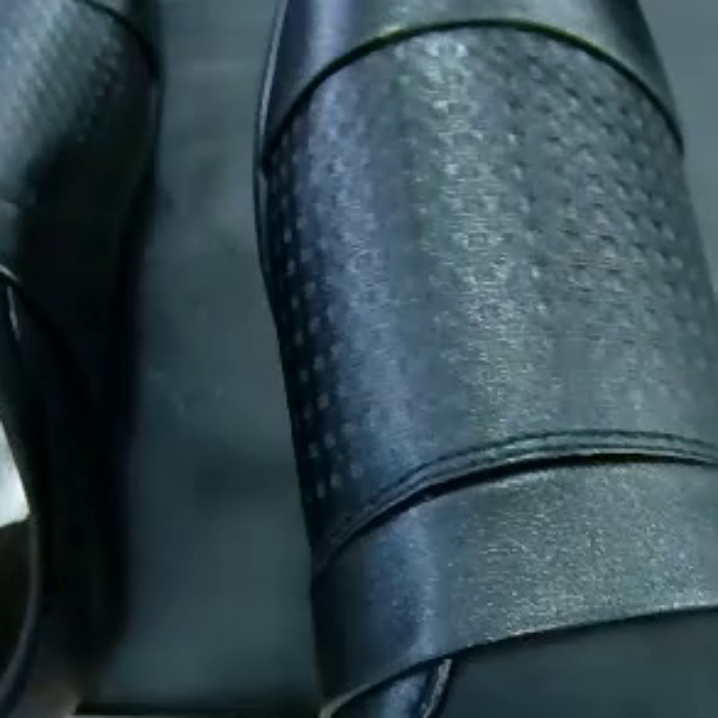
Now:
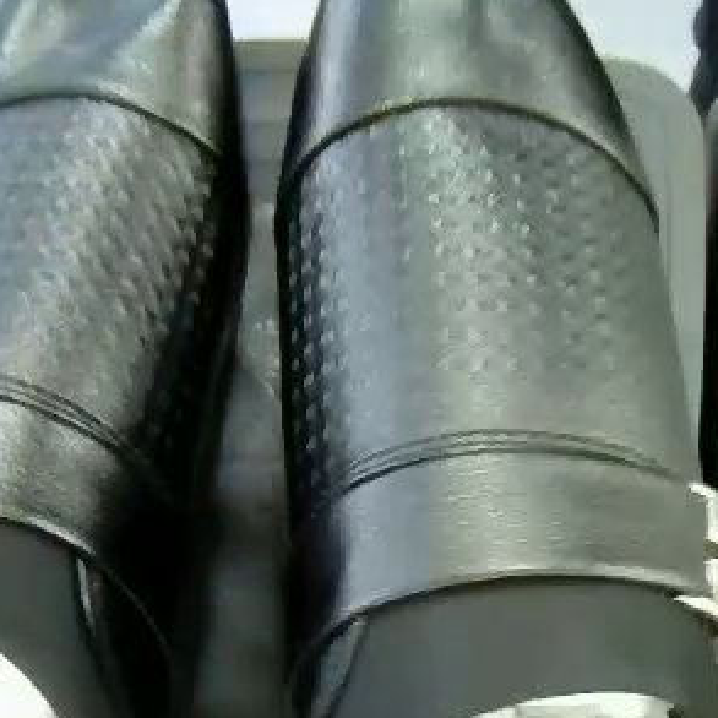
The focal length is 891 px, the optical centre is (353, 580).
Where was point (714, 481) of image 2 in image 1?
hidden
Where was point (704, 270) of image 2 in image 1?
hidden
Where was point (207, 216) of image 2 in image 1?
[121, 69]
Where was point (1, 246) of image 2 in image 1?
out of view
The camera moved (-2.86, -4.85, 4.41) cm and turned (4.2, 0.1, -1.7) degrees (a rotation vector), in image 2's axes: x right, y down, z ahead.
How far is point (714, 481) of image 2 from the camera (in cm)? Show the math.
In image 1: hidden, so can't triangulate
Depth by eye ≈ 21.7 cm
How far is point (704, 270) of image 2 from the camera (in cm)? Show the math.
In image 1: hidden, so can't triangulate
Depth by eye ≈ 21.2 cm
